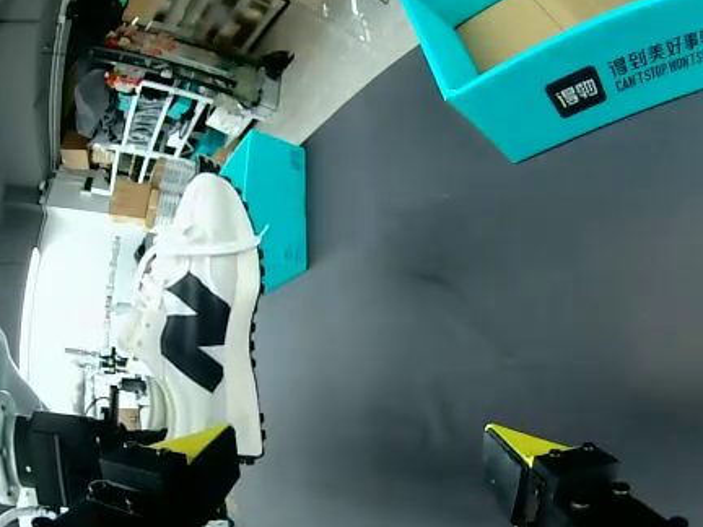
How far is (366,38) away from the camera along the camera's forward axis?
214.5cm

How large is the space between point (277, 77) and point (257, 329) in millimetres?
3312

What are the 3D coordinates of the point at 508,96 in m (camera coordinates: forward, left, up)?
(0.260, -0.138, 0.155)

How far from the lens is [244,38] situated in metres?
4.205

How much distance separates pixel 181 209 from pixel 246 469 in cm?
75.5

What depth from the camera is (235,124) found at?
128.32 inches

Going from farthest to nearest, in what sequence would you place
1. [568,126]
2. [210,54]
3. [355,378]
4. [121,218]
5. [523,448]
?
1. [210,54]
2. [121,218]
3. [355,378]
4. [568,126]
5. [523,448]

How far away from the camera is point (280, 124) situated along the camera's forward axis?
2915 mm

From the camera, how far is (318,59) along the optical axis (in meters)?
2.659

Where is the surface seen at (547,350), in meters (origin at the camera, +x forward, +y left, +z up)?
(0.293, -0.196, -0.082)

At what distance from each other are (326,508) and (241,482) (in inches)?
16.85

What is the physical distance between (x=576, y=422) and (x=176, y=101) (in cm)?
378.6

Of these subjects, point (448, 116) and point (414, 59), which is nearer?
point (448, 116)

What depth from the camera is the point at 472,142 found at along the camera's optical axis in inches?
16.13

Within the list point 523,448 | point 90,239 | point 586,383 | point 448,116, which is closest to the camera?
point 523,448

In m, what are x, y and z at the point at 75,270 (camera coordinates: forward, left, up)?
(3.420, 3.619, 0.042)

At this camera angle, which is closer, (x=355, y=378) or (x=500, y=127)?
(x=500, y=127)

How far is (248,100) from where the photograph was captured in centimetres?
292.2

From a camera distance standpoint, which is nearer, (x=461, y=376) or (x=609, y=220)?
(x=609, y=220)

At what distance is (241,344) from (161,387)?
0.269 ft

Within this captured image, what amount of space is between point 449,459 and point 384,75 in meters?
0.638

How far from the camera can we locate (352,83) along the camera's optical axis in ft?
7.079

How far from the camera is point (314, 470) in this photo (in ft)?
1.755
